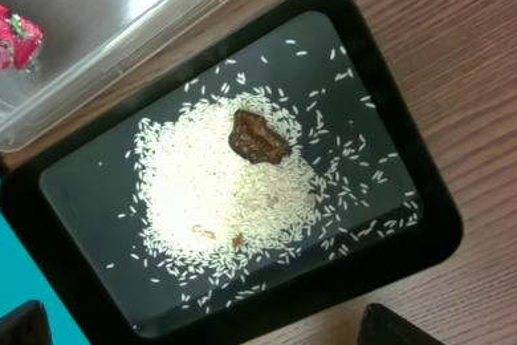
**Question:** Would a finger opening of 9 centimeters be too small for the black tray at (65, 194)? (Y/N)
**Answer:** Y

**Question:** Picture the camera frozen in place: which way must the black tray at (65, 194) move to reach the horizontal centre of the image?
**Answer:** right

